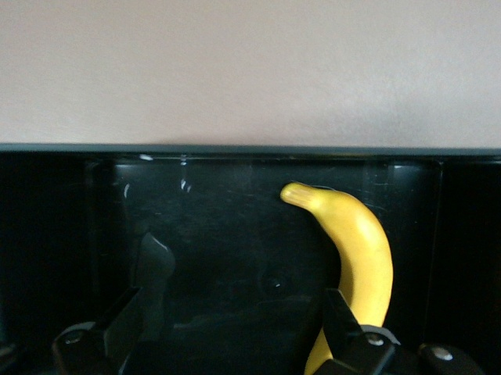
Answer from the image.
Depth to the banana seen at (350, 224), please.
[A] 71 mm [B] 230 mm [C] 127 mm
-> B
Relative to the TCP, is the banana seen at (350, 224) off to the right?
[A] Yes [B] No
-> A
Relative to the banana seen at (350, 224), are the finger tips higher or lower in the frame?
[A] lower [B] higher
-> A
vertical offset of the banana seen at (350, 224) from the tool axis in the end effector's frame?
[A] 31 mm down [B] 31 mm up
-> B
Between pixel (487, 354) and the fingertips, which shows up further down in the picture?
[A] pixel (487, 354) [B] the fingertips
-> A
